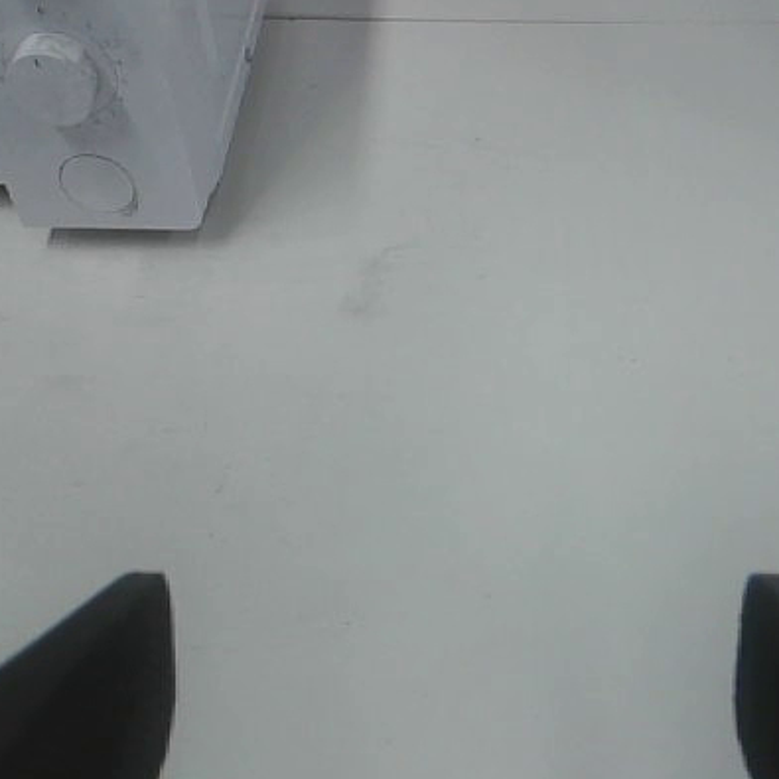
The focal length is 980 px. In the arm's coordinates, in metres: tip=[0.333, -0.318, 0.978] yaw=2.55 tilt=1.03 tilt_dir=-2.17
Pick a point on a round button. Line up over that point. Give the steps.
Round button: pixel (99, 186)
Where the gripper would land: below the image
Error right in the image ≈ -0.171 m
Error up in the image ≈ 0.334 m
Image right, in the arm's axes = (cos(yaw), sin(yaw)) = (cos(2.55), sin(2.55)) = (-0.830, 0.558)
Image up, in the arm's axes = (-sin(yaw), cos(yaw)) = (-0.558, -0.830)
Move = error right × image right + error up × image up = -0.171 × (-0.830, 0.558) + 0.334 × (-0.558, -0.830) = (-0.044, -0.373) m
Goal = tip + move = (0.333, -0.318) + (-0.044, -0.373) = (0.289, -0.691) m
Length of the move = √((-0.044)² + (-0.373)²) = 0.376 m
Lined up already (within 0.02 m)? 0.376 ≥ 0.02, so no
